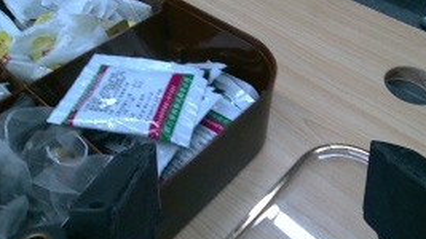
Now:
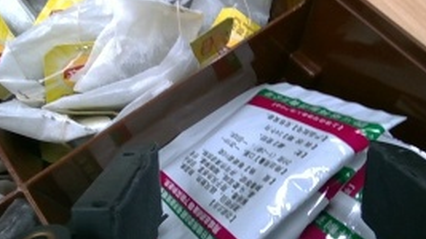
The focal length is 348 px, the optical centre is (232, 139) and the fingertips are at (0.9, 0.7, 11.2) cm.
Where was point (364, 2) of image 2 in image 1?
[191, 5]
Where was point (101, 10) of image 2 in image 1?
[60, 22]
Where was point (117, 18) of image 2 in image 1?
[68, 25]
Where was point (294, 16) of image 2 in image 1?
[157, 17]
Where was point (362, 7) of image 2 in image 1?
[190, 7]
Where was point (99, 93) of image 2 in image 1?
[60, 54]
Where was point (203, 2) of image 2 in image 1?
[115, 18]
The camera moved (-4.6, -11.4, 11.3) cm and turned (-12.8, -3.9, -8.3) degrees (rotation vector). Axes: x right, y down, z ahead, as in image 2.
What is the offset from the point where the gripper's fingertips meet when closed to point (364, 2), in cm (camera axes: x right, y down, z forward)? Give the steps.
In image 1: (191, 5)
Lens distortion: small
Corrected for the turn = (191, 5) rotated by (12.8, 3.9, 8.3) degrees = (239, -97)
Shift in x = 239 - 364 = -125 px
Pixels from centre = 239 - 232 = 7 px
Depth = (focal length * move right - pixels from centre * move ahead) / shift = (348 * (-4.6) - 7 * 11.3) / (-125) = (-1600.8 - 79.1) / (-125) = -1679.9 / (-125) = 13.4 cm
Right of the camera = (x - centre x) * depth / focal length = (364 - 232) * 13.4 / 348 = 5.1 cm
Down from the camera = (y - centre y) * depth / focal length = (2 - 139) * 13.4 / 348 = -5.3 cm
From the fingertips = (right, down, depth) - fingertips = (5.1, -5.3, 13.4) - (0.9, 0.7, 11.2) = (4.2, -6.0, 2.2) cm
Between the fingers? no
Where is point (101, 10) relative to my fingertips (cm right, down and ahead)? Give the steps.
In image 1: (60, 22)
Lens distortion: small
Corrected for the turn = (60, 22) rotated by (12.8, 3.9, 8.3) degrees = (97, -93)
Shift in y = -93 - 10 = -103 px
Pixels from centre = -93 - 139 = -232 px
Depth = (focal length * move down - pixels from centre * move ahead) / shift = (348 * (-11.4) - (-232) * 11.3) / (-103) = (-3967.2 - (-2621.6)) / (-103) = -1345.6 / (-103) = 13.1 cm
Right of the camera = (x - centre x) * depth / focal length = (101 - 232) * 13.1 / 348 = -4.9 cm
Down from the camera = (y - centre y) * depth / focal length = (10 - 139) * 13.1 / 348 = -4.9 cm
From the fingertips = (right, down, depth) - fingertips = (-4.9, -4.9, 13.1) - (0.9, 0.7, 11.2) = (-5.8, -5.6, 1.9) cm
Between the fingers? no
